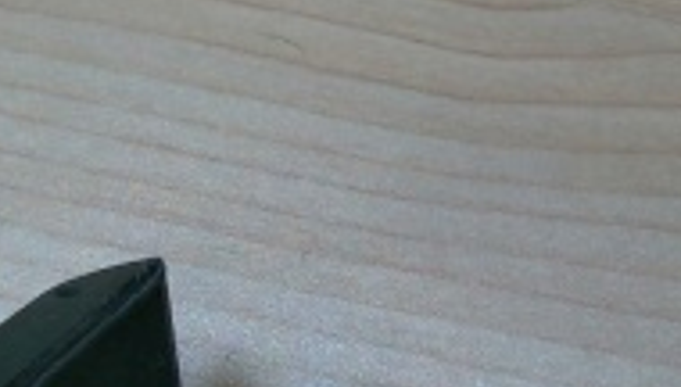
From where the camera sits, does the surface at (489, 367) lie nearer than the surface at (335, 80)? (Y/N)
Y

Report the depth value at the surface at (629, 335). Answer in m.
About 0.096m

Is the surface at (474, 80) nearer than 0.06m to the camera or not? (Y/N)
N

How far from the camera would you say the surface at (543, 299) is, in m?
About 0.100m

Range to the surface at (327, 342), in m?
About 0.103m

Depth estimate for the surface at (105, 259), please. Answer in m.
About 0.115m

